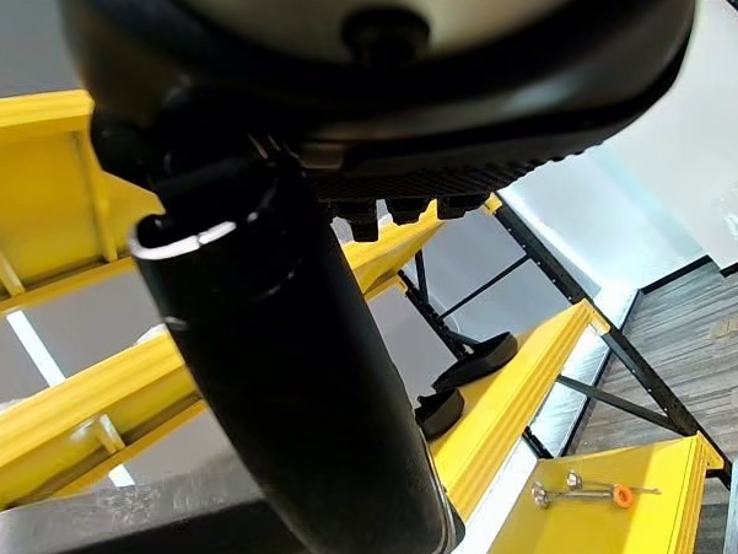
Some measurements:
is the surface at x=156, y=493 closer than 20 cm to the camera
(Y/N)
Y
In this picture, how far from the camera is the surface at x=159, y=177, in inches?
2.2
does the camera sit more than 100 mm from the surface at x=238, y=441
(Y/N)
N
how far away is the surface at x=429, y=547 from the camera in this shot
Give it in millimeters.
89
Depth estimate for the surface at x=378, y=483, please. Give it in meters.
0.073
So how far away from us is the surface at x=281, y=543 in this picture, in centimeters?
8.2
